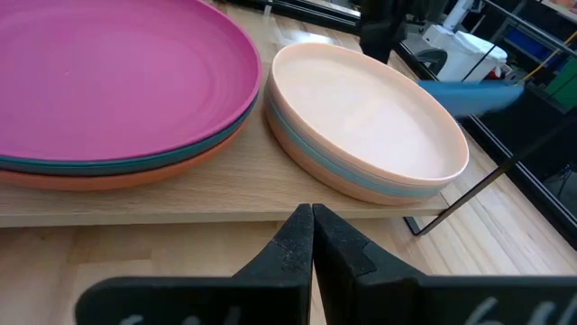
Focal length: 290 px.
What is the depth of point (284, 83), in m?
0.265
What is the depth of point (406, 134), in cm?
27.7
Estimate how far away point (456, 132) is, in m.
0.271
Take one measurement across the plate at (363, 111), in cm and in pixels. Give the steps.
Physical size: about 18.0 cm
Opposite edges: (272, 64), (465, 165)
Apparent size = sqrt((465 - 272)^2 + (165 - 64)^2) = 218 px
